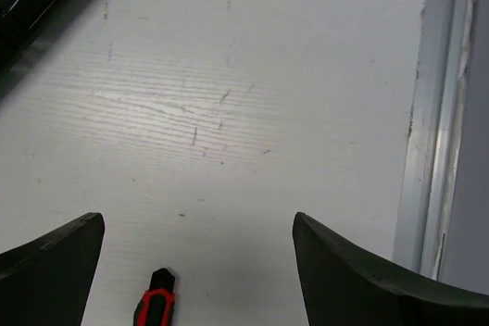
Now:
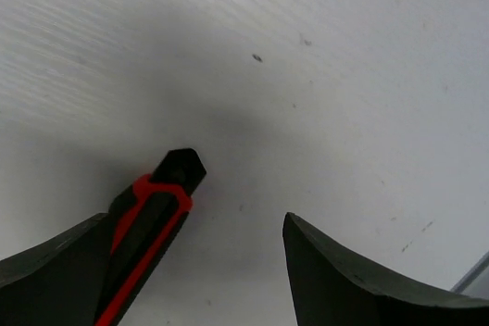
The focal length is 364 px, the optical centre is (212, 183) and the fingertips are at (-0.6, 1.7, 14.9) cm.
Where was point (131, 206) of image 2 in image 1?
[141, 307]
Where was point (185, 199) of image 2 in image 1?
[166, 294]
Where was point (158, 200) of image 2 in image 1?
[155, 300]
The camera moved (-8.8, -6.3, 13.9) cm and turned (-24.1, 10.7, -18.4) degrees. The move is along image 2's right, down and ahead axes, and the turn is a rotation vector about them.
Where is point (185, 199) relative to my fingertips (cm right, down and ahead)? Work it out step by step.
Match in image 1: (166, 294)
Lens distortion: small
Without the rotation = (166, 294) rotated by (24.1, -10.7, 18.4) degrees = (88, 109)
Disparity in x = 88 - 185 = -97 px
Pixels from centre = 88 - 212 = -124 px
Depth = (focal length * move right - pixels from centre * move ahead) / disparity = (364 * (-8.8) - (-124) * 13.9) / (-97) = (-3203.2 - (-1723.6)) / (-97) = -1479.6 / (-97) = 15.3 cm
Right of the camera = (x - centre x) * depth / focal length = (185 - 212) * 15.3 / 364 = -1.1 cm
Down from the camera = (y - centre y) * depth / focal length = (199 - 183) * 15.3 / 364 = 0.7 cm
From the fingertips = (right, down, depth) - fingertips = (-1.1, 0.7, 15.3) - (-0.6, 1.7, 14.9) = (-0.5, -1.0, 0.4) cm
Between the fingers? maybe
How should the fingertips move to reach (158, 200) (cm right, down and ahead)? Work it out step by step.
Match in image 1: (155, 300)
Lens distortion: small
Without the rotation = (155, 300) rotated by (24.1, -10.7, 18.4) degrees = (75, 111)
Disparity in y = 111 - 200 = -89 px
Pixels from centre = 111 - 183 = -72 px
Depth = (focal length * move down - pixels from centre * move ahead) / disparity = (364 * (-6.3) - (-72) * 13.9) / (-89) = (-2293.2 - (-1000.8)) / (-89) = -1292.4 / (-89) = 14.5 cm
Right of the camera = (x - centre x) * depth / focal length = (158 - 212) * 14.5 / 364 = -2.2 cm
Down from the camera = (y - centre y) * depth / focal length = (200 - 183) * 14.5 / 364 = 0.7 cm
From the fingertips = (right, down, depth) - fingertips = (-2.2, 0.7, 14.5) - (-0.6, 1.7, 14.9) = (-1.6, -1.0, -0.4) cm
Between the fingers? yes
